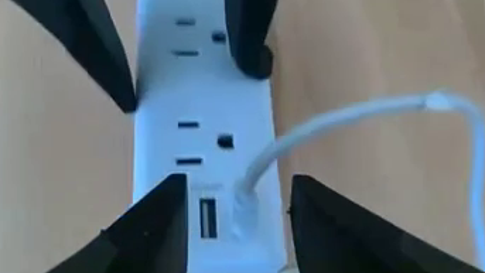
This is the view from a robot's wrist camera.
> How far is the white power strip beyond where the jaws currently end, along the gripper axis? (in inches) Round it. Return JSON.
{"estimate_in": 2}
